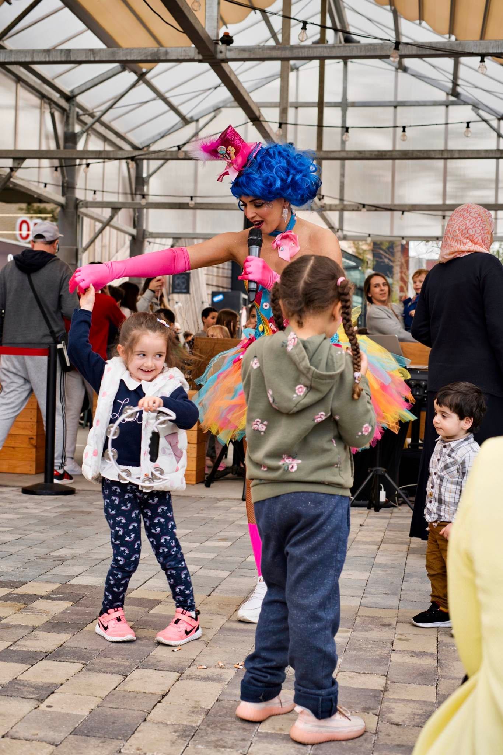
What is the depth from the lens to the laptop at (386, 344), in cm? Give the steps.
Edge pixels: (370, 333), (403, 356)
True size across the view ≈ 29.0 cm
Size in pixels = √((403 − 370)² + (356 − 333)²) = 40 px
Focal length ≈ 850 px
Depth = focal length × true size ÷ size in pixels = 850 × 29.0 ÷ 40 = 616.2 cm
